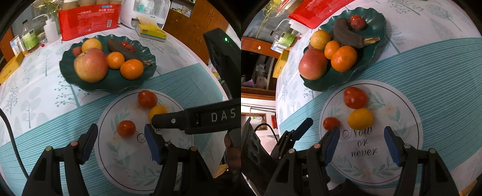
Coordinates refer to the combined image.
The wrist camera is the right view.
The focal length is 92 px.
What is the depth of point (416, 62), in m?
0.115
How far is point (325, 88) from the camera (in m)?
0.156
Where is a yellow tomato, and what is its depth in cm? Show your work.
Position in the image: (360, 118)
Edge pixels: (347, 122), (372, 116)
Span in the image = √((372 - 347)² + (122 - 116)²) = 26 px
Actual span ≈ 3.7 cm
Distance from the camera = focal length · actual span / span in the image = 92 · 3.7 / 26 = 13.1 cm
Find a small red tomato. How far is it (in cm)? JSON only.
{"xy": [331, 123], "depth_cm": 14.7}
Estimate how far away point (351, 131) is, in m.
0.155
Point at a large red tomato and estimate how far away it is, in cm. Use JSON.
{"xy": [355, 97], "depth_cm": 12.7}
